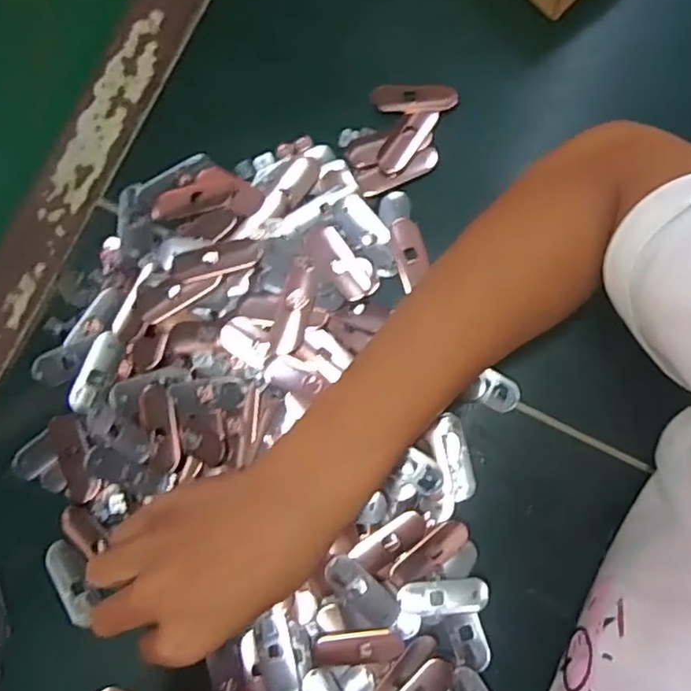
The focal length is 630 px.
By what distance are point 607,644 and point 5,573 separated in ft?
1.09

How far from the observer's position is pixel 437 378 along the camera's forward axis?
302mm

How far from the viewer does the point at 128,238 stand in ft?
1.31

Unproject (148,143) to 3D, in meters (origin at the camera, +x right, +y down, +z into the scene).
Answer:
(-0.115, -0.121, 0.412)

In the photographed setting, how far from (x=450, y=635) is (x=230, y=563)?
0.452 feet

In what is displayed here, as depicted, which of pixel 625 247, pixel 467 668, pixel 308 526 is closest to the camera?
pixel 625 247

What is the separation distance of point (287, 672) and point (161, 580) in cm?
10.1

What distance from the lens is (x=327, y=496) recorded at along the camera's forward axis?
0.30m

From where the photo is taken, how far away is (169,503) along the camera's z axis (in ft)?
1.03

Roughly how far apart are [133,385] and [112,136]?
157 mm

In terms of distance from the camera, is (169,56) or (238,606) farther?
(169,56)

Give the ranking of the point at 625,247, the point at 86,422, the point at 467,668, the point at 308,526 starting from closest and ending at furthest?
the point at 625,247 < the point at 308,526 < the point at 467,668 < the point at 86,422

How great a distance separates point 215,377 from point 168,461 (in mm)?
53

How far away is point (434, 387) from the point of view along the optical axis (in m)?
0.30

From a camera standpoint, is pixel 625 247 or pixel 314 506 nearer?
pixel 625 247

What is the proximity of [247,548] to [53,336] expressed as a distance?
0.20 meters

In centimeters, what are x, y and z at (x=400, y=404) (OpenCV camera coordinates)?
(2.9, 3.0, 30.1)

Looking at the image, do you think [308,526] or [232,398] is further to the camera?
[232,398]

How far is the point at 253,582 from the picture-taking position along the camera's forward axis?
0.949 ft

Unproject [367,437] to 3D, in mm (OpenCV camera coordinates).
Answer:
(13, 45, 300)

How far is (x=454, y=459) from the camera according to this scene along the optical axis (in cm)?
34.9

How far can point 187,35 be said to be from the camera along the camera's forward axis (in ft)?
1.36

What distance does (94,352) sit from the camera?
39.0 centimetres
